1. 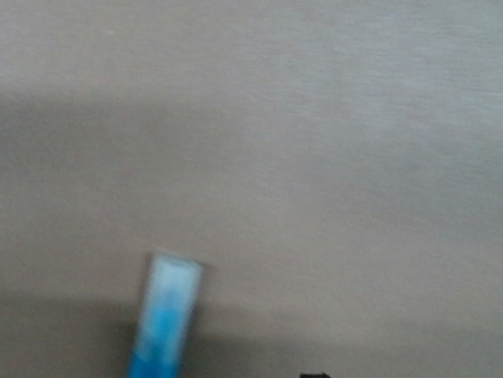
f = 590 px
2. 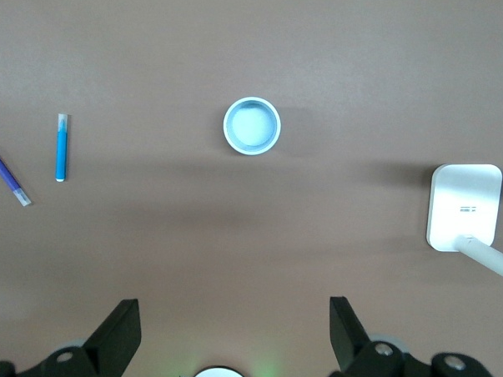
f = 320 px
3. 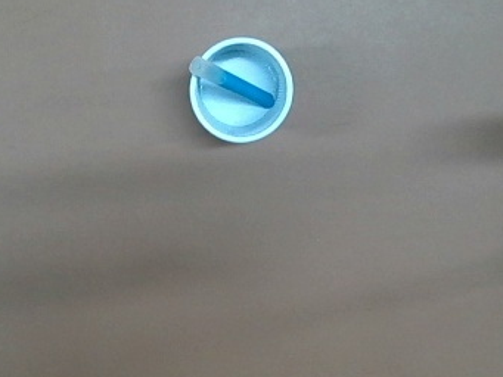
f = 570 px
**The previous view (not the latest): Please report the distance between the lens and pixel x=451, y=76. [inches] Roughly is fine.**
22

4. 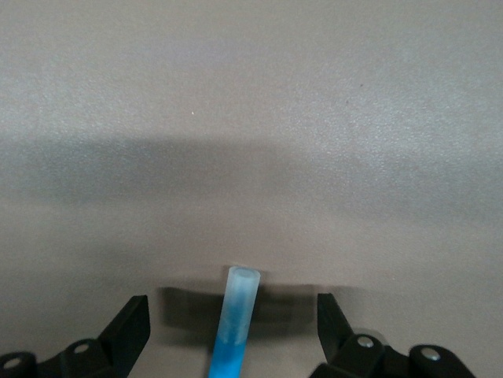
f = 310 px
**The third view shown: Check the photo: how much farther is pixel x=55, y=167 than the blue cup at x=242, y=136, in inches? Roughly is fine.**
4

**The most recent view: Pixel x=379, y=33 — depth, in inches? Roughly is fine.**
5

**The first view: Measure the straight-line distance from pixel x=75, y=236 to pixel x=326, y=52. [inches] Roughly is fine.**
4

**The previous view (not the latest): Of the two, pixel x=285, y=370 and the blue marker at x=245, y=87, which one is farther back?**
pixel x=285, y=370

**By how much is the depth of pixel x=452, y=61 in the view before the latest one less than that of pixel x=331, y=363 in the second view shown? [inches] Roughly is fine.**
4

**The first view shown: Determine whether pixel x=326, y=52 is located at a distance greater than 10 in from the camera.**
no

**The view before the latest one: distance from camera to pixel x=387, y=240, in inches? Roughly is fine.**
25

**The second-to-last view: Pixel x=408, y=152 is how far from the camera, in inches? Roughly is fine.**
24

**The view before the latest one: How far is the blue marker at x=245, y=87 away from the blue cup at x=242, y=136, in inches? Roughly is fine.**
3

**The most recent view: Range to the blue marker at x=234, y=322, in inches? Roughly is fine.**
6

